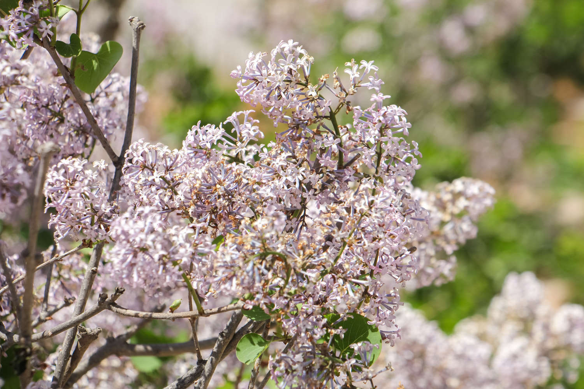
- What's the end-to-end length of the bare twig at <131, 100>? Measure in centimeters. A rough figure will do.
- Maybe 10 cm.
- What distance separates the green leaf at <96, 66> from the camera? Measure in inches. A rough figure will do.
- It's 19 in away.
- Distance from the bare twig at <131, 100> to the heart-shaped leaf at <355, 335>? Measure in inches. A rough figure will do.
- About 7 in apart.
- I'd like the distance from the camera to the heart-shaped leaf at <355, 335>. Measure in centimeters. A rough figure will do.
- Looks like 43 cm.
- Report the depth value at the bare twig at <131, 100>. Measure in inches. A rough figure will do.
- Close to 19 in.
